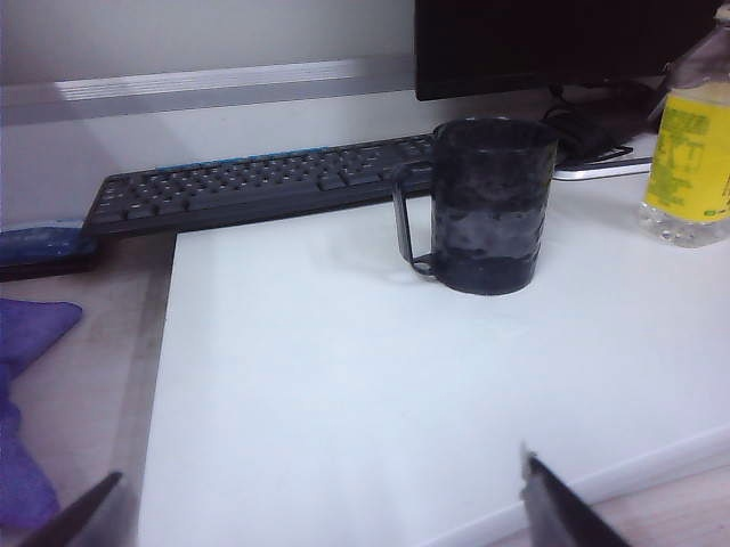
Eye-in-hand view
Input: How far does the bottle lie from the point of view of this shot in m? Write "not visible" for anything that's not in the picture.
Output: Approx. 0.36 meters
Input: Can the camera see the cup right now?
Output: Yep
Input: Where in the image do you see a black keyboard, and how far from the camera (in m)? Write "not visible" for anything that's not in the picture.
Output: (264, 184), 0.48 meters
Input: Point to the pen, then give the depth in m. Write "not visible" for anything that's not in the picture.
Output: not visible
Input: Pick the nearer of the purple cloth and pixel (619, 466). Write "not visible" for anything that's not in the picture.
Output: Pixel (619, 466)
